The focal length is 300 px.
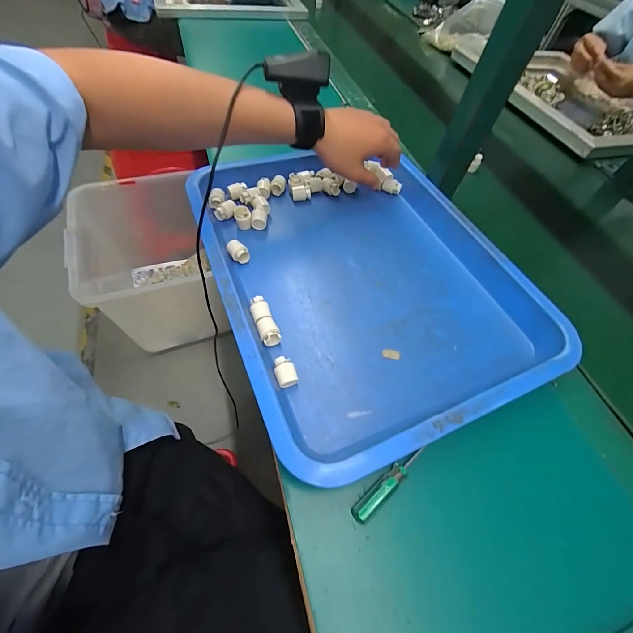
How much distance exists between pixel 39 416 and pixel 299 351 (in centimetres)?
21.2

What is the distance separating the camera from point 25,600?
252 mm

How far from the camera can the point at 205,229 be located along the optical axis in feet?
1.173

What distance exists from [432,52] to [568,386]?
1.090 m

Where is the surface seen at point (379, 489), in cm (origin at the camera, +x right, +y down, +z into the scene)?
(5.3, 14.5, 25.7)

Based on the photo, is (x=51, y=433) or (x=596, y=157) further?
(x=596, y=157)

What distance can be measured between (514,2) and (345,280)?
1.051 feet

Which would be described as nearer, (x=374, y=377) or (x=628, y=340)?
(x=374, y=377)

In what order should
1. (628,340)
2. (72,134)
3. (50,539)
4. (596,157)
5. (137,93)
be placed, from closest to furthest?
(50,539), (72,134), (137,93), (628,340), (596,157)

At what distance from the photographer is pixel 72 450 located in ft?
0.801

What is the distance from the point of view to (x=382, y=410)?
30.1 centimetres

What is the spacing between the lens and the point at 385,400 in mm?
307

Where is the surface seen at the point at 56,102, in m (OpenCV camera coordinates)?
(-0.198, -0.163, 0.232)

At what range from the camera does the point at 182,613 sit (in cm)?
30.5

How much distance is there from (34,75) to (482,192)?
1.998 feet

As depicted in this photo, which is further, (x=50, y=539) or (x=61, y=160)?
(x=61, y=160)

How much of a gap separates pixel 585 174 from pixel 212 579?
0.964 metres

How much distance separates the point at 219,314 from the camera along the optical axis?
1091 millimetres

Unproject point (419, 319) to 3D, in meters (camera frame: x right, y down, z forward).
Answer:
(0.122, 0.003, 0.359)

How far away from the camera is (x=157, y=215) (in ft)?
3.524

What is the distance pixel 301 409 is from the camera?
295mm

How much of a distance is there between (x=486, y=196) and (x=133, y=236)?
1107mm

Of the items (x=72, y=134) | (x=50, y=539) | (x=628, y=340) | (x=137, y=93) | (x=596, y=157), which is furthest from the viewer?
(x=596, y=157)
